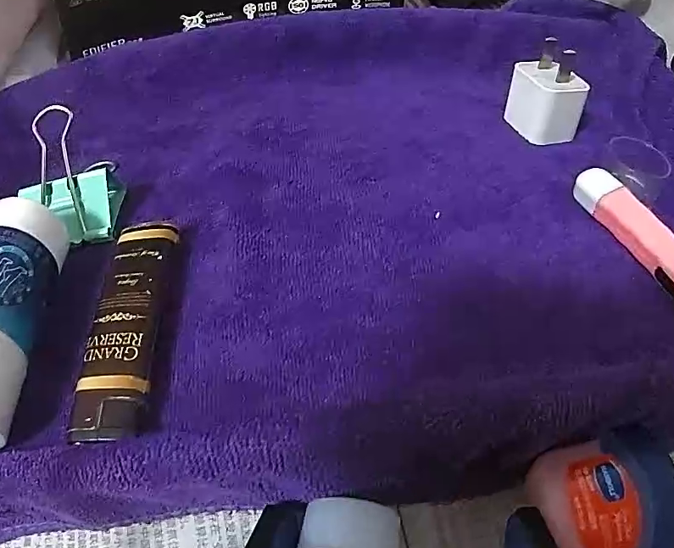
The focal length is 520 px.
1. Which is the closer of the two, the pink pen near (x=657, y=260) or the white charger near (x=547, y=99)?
pink pen
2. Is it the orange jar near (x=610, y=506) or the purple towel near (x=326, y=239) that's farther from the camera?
purple towel
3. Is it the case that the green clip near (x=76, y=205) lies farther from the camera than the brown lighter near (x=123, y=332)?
Yes.
